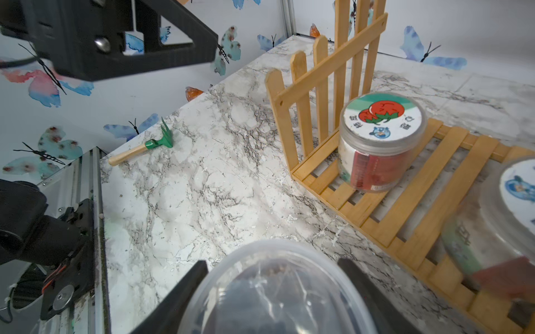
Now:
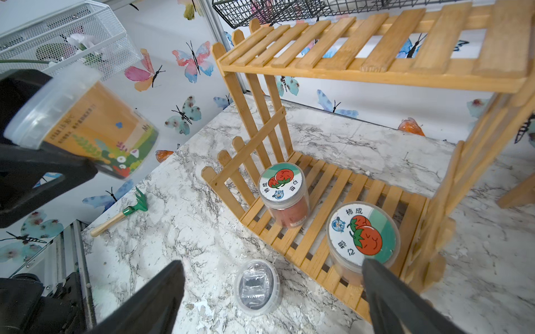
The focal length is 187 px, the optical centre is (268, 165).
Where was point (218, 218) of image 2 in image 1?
[258, 167]
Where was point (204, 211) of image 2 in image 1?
[240, 157]
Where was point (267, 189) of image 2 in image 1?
[358, 123]
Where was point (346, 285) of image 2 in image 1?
[475, 291]
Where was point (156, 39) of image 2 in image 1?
out of view
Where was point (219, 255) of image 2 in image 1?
[258, 211]
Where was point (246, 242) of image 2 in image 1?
[296, 201]
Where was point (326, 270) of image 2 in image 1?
[434, 262]
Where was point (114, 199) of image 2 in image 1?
[137, 133]
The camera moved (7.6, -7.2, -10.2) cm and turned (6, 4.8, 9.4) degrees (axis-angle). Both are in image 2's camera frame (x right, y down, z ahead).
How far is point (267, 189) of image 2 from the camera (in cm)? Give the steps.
In image 1: (358, 123)
Lens distortion: small
With the camera's turn undone = (358, 123) rotated by (-6, -4.8, -9.4) degrees = (332, 132)
Shift in x = 332 - 267 = 65 px
Pixels from centre = 332 - 268 = 64 px
Depth = (focal length · move right - pixels from centre · move ahead) / shift = (187 · 7.6 - 64 · (-10.2)) / 65 = (1421.2 - (-652.8)) / 65 = 2074 / 65 = 31.9 cm
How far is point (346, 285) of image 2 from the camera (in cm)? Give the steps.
In image 1: (475, 291)
Lens distortion: small, but non-square pixels can throw off triangulation
Estimated depth ≈ 28.1 cm
